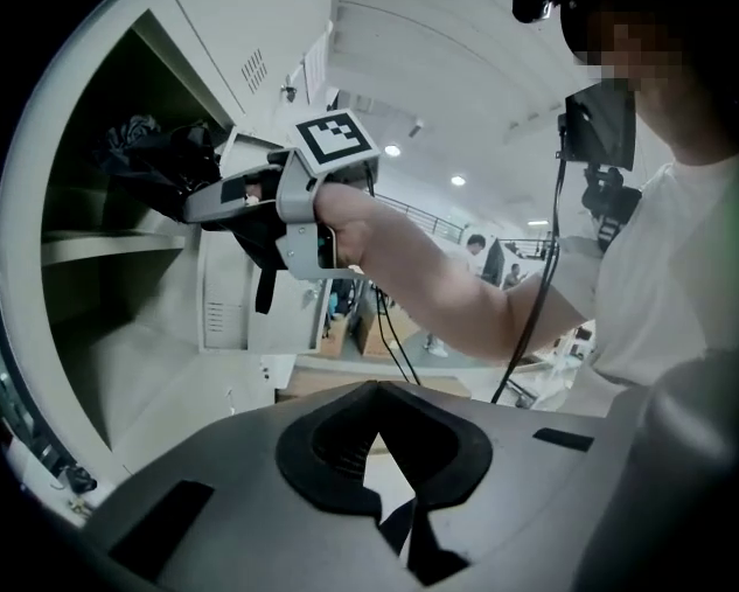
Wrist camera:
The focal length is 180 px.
**Question:** From the camera's viewpoint, is the point at <426, 338> closer in than the point at <266, 338>? True or false?
**Answer:** False

**Question:** What distance is the point at <423, 242> from the camera at (feet)?
**Answer:** I'd estimate 0.5 feet.

**Question:** Looking from the camera, how much further away is the point at <469, 368> than the point at <334, 290> (feet)?
**Answer:** Around 1.1 feet deeper.

**Question:** distance camera the point at <213, 348>
I need it in feet.
**Answer:** Estimated at 0.9 feet.

**Question:** How far would I have to move to get from the point at <334, 290> to the point at <423, 242> in a straight line (feet)?
**Answer:** Somewhere around 5.2 feet.

**Question:** From the camera, how far is the point at <358, 348> (feet)?
**Answer:** That's 5.9 feet.

**Question:** how far between the point at <266, 338> and the point at <358, 348>
I need it in feet.
**Answer:** Best guess: 5.1 feet.

**Question:** How far apart are the point at <213, 348> and the point at <469, 368> in real space, point to point (feet)?
**Answer:** Straight line: 8.3 feet.

